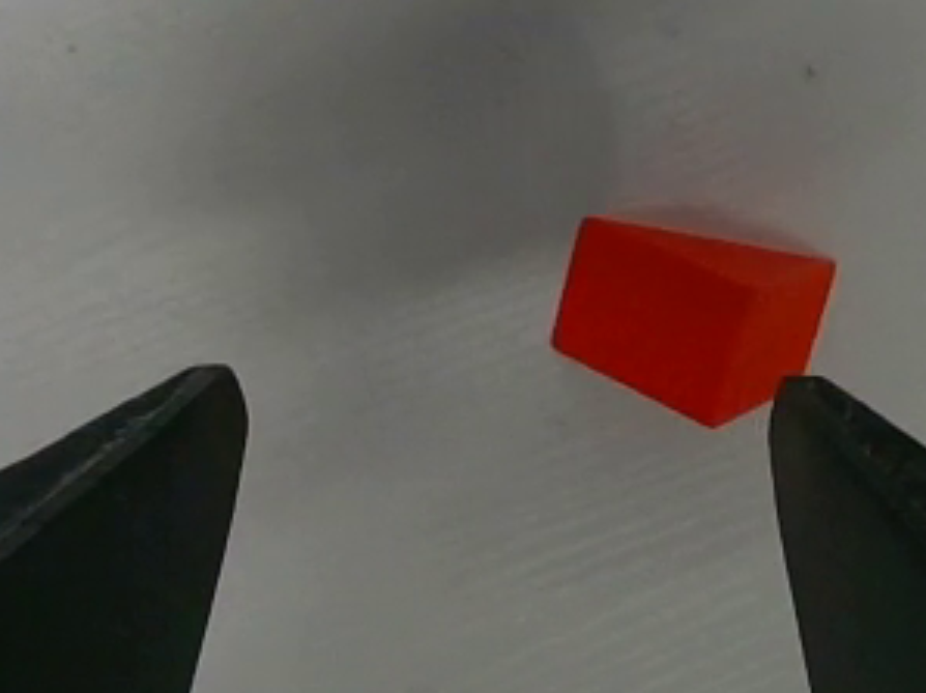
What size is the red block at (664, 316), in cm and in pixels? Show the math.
Physical size ≈ 4.5 cm
Edge pixels: (567, 292), (808, 352)
Apparent size = √((808 - 567)² + (352 - 292)²) = 248 px
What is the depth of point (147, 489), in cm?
11.7
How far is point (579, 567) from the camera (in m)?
0.23
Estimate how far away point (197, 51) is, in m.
0.19
